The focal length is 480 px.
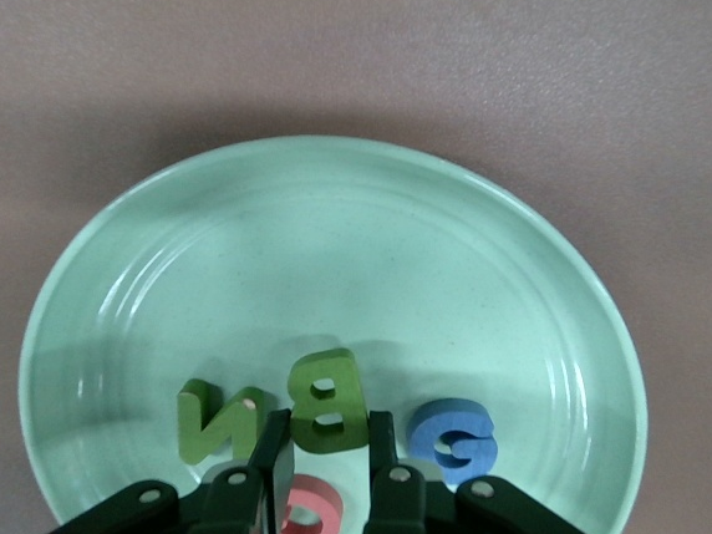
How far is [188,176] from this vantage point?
0.432ft

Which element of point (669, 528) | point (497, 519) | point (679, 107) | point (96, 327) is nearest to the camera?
point (497, 519)

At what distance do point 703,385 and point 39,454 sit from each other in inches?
8.92

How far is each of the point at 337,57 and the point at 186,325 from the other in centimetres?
10.1

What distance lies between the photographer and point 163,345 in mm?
169

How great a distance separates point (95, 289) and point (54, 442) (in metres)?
0.058

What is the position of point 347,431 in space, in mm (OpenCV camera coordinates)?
(-2, 51, 149)

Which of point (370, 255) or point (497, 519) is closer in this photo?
point (497, 519)

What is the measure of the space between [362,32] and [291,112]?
31mm

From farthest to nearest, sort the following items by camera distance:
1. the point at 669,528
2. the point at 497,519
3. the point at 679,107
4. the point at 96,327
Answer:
the point at 669,528
the point at 96,327
the point at 679,107
the point at 497,519

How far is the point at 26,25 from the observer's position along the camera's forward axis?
14.6 centimetres

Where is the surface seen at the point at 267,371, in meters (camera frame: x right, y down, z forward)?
(-0.031, 0.037, 0.170)

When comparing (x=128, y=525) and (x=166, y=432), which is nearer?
(x=128, y=525)

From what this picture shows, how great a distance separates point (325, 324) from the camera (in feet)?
0.535

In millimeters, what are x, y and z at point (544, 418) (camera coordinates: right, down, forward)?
(64, 52, 163)

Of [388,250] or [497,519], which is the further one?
[388,250]

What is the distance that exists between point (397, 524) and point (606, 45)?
13.7cm

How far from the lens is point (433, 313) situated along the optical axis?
159 mm

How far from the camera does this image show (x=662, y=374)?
16.3cm

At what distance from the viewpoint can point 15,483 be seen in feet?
0.651

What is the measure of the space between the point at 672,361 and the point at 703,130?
0.076 metres

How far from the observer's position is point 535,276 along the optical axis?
0.144m

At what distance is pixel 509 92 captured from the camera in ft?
0.464
